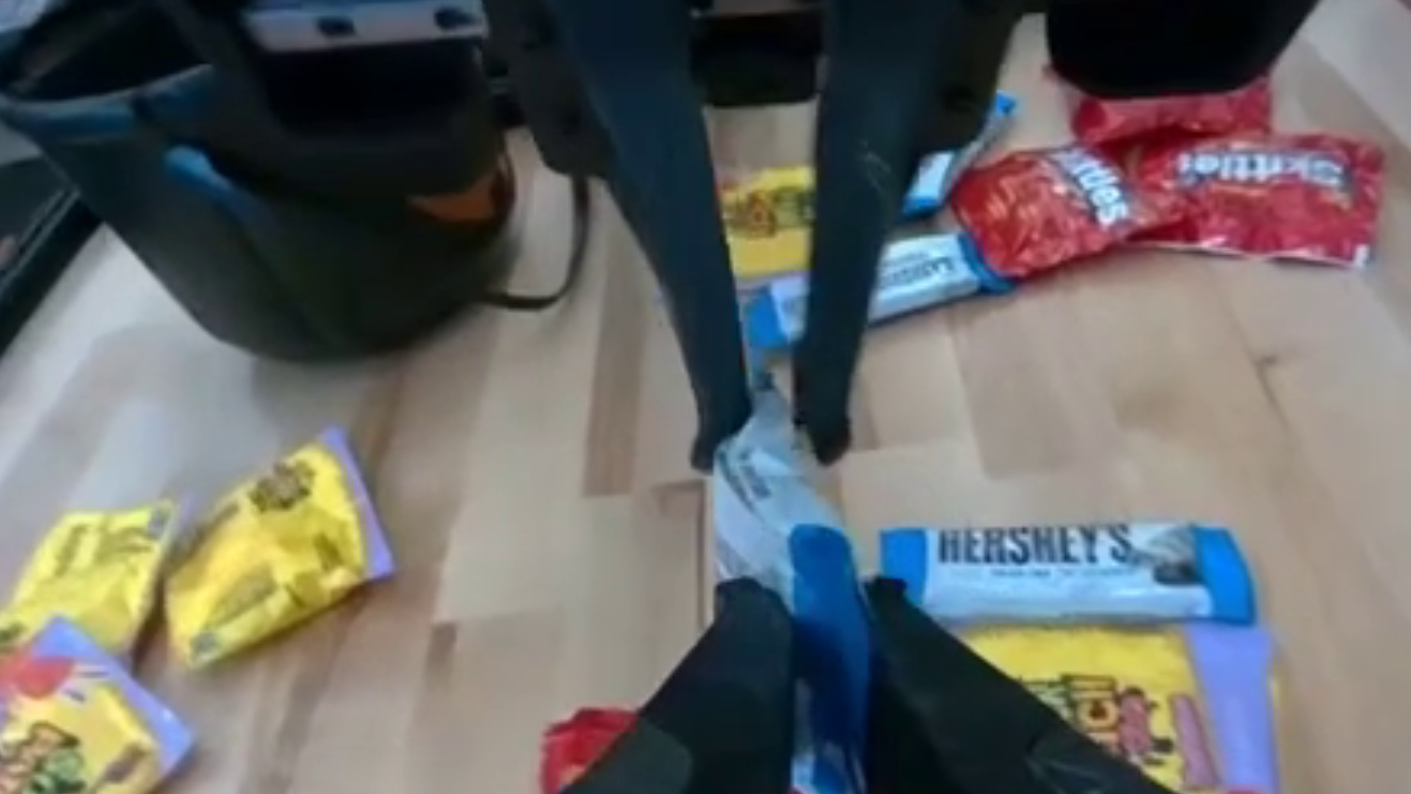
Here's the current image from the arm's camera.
Would turning the camera to the left make the red packet at <1052, 207> drift toward the edge of the frame? Format: JSON -> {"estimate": "yes"}
If you push the red packet at <1052, 207> toward the centre of the photo, on which side of it are you, right or left? Format: JSON -> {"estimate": "right"}
